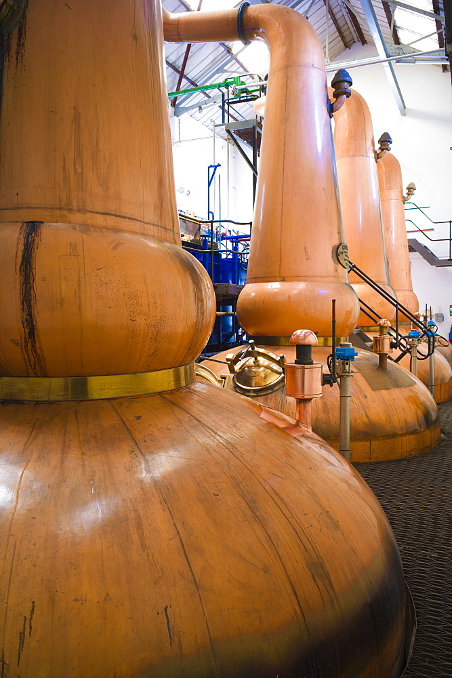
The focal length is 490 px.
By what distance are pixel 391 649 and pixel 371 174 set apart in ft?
16.4

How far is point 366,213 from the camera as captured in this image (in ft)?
16.9

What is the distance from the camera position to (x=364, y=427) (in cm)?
324

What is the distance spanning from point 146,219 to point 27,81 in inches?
15.6

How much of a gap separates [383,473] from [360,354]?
1.11 meters

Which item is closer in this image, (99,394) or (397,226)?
(99,394)

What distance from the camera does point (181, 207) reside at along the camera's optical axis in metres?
15.6

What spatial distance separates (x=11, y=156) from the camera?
1127mm

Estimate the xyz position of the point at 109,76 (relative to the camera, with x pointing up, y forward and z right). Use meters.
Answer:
(0.62, 1.17, -0.28)

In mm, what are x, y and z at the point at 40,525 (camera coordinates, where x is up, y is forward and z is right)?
(-314, 832, -313)

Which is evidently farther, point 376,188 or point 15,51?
point 376,188

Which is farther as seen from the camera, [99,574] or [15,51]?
[15,51]

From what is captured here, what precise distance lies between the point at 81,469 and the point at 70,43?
959mm

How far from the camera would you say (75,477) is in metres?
0.90

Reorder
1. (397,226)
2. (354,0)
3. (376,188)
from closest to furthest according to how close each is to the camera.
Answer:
(376,188) < (397,226) < (354,0)

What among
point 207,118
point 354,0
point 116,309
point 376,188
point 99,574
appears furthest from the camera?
point 207,118

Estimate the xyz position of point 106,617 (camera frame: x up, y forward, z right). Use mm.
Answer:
(-428, 757, -184)

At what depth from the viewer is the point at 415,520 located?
2365mm

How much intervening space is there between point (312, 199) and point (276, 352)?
3.38ft

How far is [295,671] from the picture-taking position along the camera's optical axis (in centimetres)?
86

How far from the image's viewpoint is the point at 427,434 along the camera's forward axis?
3602 millimetres

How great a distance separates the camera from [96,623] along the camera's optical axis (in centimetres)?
75

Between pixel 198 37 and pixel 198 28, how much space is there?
0.06 m
